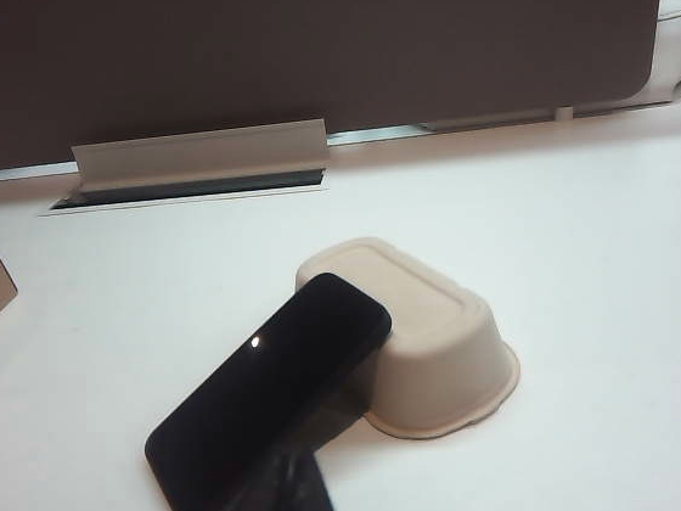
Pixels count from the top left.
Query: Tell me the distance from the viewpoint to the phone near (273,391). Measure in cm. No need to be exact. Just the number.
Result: 33
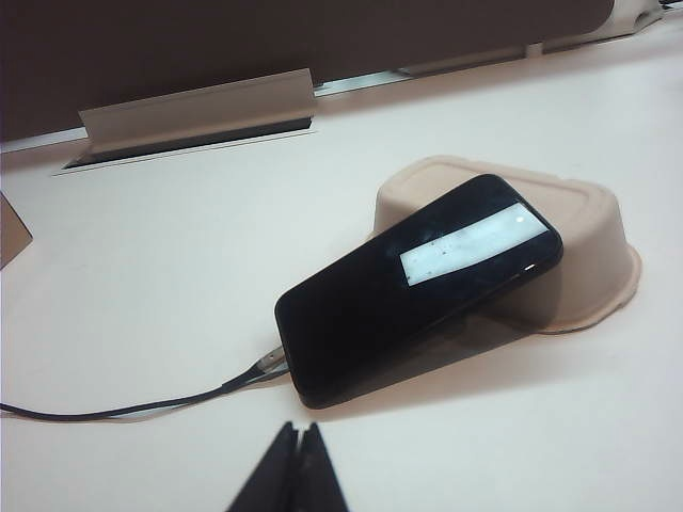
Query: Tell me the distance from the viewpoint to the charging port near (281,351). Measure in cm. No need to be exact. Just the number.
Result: 29
